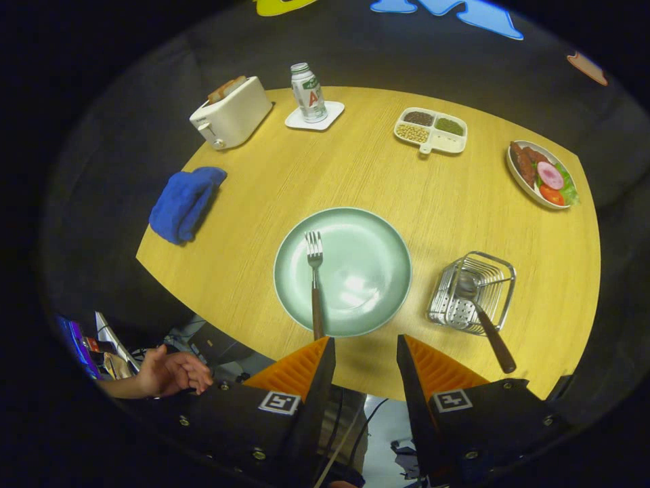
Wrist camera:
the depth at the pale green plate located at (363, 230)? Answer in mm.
340 millimeters
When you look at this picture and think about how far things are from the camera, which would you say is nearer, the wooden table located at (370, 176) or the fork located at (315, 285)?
the fork
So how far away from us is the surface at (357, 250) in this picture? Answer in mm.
334 millimeters
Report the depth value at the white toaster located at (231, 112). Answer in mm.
411 millimeters
